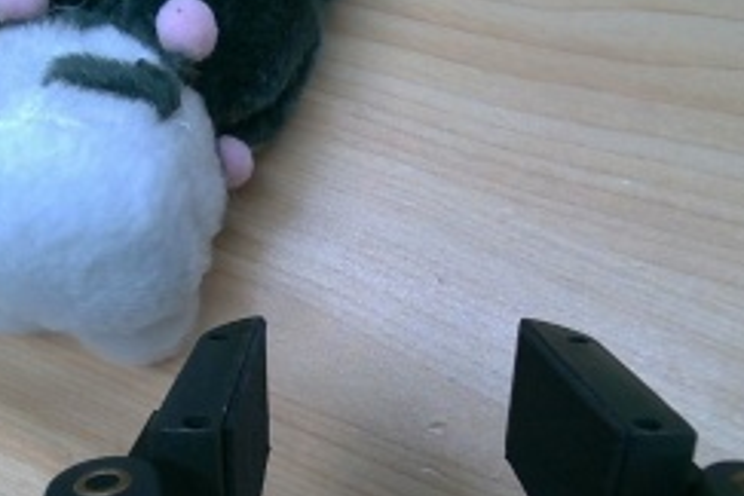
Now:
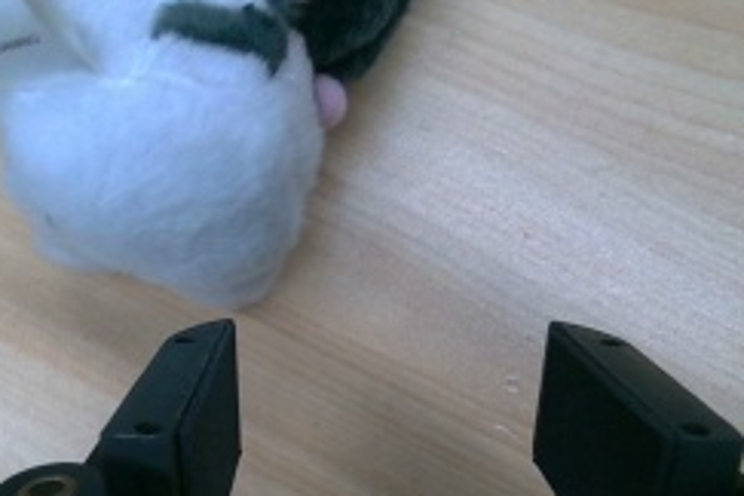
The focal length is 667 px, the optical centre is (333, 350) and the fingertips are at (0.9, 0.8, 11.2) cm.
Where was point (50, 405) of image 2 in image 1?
out of view
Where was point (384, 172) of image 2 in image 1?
[298, 231]
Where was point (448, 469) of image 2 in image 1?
out of view
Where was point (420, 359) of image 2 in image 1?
[344, 407]
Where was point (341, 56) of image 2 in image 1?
[243, 118]
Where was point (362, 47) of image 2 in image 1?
[264, 109]
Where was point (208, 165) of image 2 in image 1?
[96, 197]
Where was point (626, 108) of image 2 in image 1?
[526, 162]
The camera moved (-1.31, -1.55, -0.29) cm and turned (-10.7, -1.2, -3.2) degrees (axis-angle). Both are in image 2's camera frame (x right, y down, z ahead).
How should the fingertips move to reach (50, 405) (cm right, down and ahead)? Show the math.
In image 1: out of view, so can't triangulate
Depth by eye ≈ 13.9 cm
Right of the camera = (x - centre x) · depth / focal length = (50 - 333) · 13.9 / 667 = -5.9 cm
Down from the camera = (y - centre y) · depth / focal length = (405 - 350) · 13.9 / 667 = 1.1 cm
From the fingertips = (right, down, depth) - fingertips = (-5.9, 1.1, 13.9) - (0.9, 0.8, 11.2) = (-6.8, 0.3, 2.7) cm
Between the fingers? no
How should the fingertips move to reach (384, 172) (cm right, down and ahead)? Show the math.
In image 1: (298, 231)
Lens distortion: small
Corrected for the turn = (298, 231) rotated by (10.7, 1.2, 3.2) degrees = (321, 95)
Disparity in y = 95 - 172 = -77 px
Pixels from centre = 95 - 350 = -255 px
Depth = (focal length · move down - pixels from centre · move ahead) / disparity = (667 · (-1.55) - (-255) · (-0.29)) / (-77) = (-1033.85 - 73.95) / (-77) = -1107.8 / (-77) = 14.4 cm
Right of the camera = (x - centre x) · depth / focal length = (384 - 333) · 14.4 / 667 = 1.1 cm
Down from the camera = (y - centre y) · depth / focal length = (172 - 350) · 14.4 / 667 = -3.8 cm
From the fingertips = (right, down, depth) - fingertips = (1.1, -3.8, 14.4) - (0.9, 0.8, 11.2) = (0.2, -4.6, 3.2) cm
Between the fingers? no
